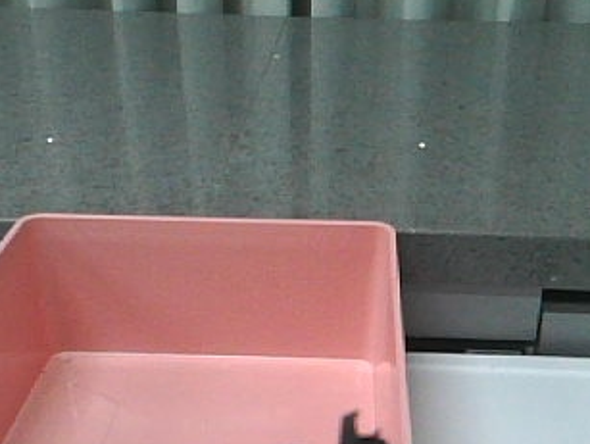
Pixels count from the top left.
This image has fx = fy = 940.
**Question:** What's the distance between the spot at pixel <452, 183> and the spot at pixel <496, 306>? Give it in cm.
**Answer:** 10.1

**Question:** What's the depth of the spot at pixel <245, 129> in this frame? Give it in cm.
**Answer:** 79.6

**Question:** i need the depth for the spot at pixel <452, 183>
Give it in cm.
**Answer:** 69.0

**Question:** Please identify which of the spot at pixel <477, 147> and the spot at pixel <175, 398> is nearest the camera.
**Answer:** spot at pixel <175, 398>

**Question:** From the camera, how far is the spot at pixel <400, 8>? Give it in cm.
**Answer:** 119.7

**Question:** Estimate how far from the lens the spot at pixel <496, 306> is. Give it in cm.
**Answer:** 64.3

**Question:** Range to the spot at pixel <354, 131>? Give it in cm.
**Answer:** 79.3

